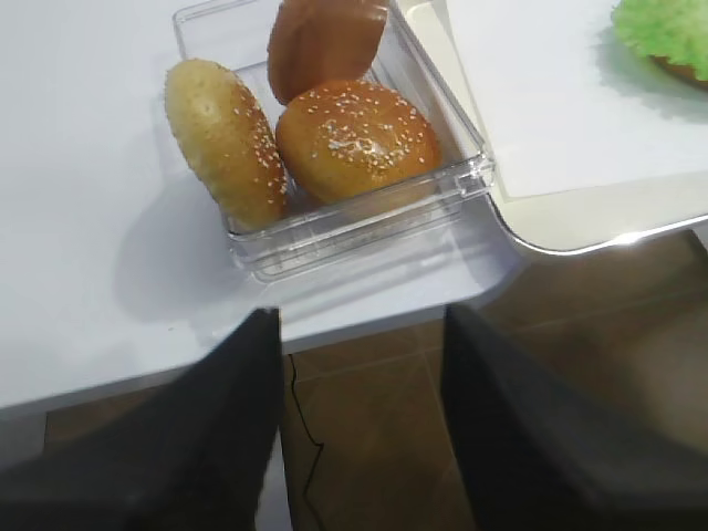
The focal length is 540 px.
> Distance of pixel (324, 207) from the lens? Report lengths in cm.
26.4 centimeters.
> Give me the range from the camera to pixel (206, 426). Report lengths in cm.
7.0 centimeters.
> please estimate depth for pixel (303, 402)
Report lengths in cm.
109.7 centimeters.
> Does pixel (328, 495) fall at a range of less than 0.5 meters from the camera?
No.
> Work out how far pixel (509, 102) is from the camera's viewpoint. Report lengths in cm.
35.8 centimeters.
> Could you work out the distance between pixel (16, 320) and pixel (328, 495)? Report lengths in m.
0.834 meters.
